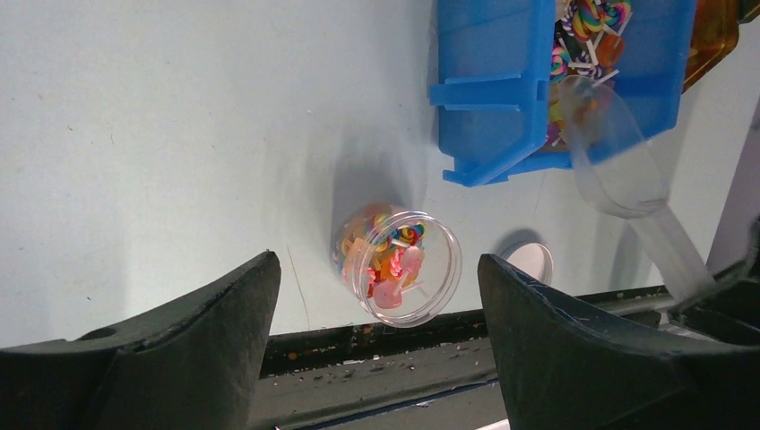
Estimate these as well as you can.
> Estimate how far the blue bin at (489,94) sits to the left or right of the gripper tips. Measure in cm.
Right 7.1 centimeters.
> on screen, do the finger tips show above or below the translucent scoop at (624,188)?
Below.
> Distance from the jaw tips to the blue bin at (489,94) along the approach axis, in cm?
Roughly 13.4 centimeters.
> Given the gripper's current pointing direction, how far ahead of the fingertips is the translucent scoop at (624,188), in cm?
Roughly 11.8 centimeters.
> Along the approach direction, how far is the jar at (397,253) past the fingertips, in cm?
Roughly 8.2 centimeters.
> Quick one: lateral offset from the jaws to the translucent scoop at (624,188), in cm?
Right 18.6 centimeters.
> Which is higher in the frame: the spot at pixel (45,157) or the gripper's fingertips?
The spot at pixel (45,157).
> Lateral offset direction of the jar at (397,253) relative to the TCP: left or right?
Right.
